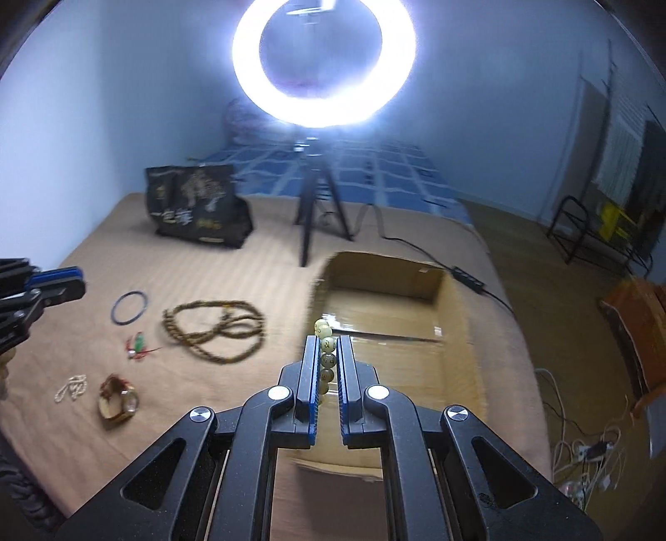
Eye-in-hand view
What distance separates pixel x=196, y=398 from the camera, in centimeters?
approx. 23.3 centimeters
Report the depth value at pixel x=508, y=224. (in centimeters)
approx. 137.2 centimeters
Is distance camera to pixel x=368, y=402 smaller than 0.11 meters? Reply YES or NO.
YES
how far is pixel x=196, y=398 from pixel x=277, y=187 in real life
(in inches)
approx. 22.6 inches
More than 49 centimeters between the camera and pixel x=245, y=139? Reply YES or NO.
YES
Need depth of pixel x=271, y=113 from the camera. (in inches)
approx. 12.8 inches
